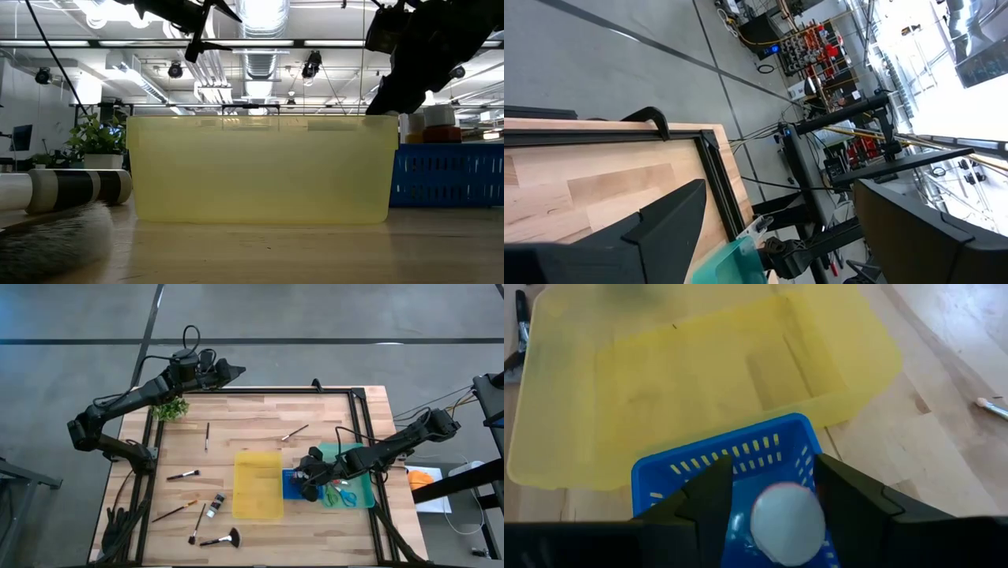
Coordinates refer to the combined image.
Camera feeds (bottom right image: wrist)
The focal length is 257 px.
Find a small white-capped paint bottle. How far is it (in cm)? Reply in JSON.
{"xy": [788, 520], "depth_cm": 9.2}
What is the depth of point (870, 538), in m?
0.070
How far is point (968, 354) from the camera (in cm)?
22.8
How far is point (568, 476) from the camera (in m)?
0.193
